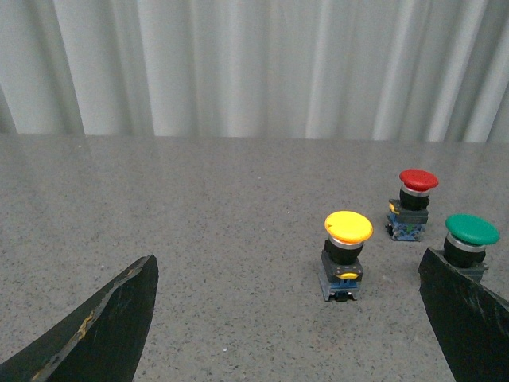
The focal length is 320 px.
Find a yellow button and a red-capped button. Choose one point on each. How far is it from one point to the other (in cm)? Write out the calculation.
Yellow button: at (348, 227), depth ≈ 25.9 cm
Red-capped button: at (417, 179), depth ≈ 32.6 cm
Gap across the image ≈ 10.1 cm
Depth gap = 32.6 − 25.9 = 6.7 cm
Total distance = √(gap across the image² + depth gap²) = √(10.1² + 6.7²) = 12.1 cm
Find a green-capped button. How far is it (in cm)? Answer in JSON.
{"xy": [472, 230], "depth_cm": 24.8}
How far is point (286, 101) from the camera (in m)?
0.640
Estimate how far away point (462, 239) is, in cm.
24.7
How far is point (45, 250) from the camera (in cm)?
33.5
